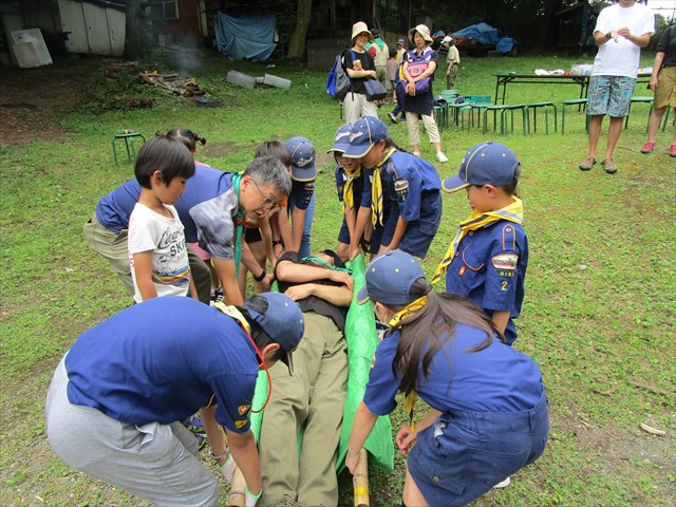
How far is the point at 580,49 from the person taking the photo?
72.3ft

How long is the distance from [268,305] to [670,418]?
265 cm

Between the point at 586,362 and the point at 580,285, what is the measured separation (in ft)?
3.50

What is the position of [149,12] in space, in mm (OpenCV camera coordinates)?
(-7634, -9772, 19578)

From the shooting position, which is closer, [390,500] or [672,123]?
[390,500]

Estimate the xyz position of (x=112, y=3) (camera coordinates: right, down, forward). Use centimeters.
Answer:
(-819, -907, 1756)

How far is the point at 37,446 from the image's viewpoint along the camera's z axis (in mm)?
2895

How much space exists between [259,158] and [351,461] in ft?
5.92

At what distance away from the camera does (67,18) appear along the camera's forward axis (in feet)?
54.0

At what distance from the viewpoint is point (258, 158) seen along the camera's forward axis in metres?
3.03

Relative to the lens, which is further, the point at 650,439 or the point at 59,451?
the point at 650,439

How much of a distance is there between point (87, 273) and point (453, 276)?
3.86 meters

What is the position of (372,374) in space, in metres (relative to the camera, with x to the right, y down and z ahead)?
(0.15, 0.51, 2.06)

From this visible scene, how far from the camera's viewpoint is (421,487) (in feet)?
6.65

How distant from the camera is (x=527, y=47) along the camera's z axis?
82.5 ft

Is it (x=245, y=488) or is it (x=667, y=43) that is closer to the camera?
(x=245, y=488)

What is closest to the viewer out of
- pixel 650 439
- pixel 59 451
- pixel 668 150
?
pixel 59 451

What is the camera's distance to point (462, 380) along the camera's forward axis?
71.4 inches

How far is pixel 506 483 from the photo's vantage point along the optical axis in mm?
2594

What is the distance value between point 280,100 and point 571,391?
39.0ft

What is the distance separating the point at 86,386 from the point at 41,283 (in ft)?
11.6

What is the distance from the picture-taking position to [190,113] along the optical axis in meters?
11.8

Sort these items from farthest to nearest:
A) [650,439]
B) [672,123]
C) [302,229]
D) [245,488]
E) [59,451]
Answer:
1. [672,123]
2. [302,229]
3. [650,439]
4. [245,488]
5. [59,451]
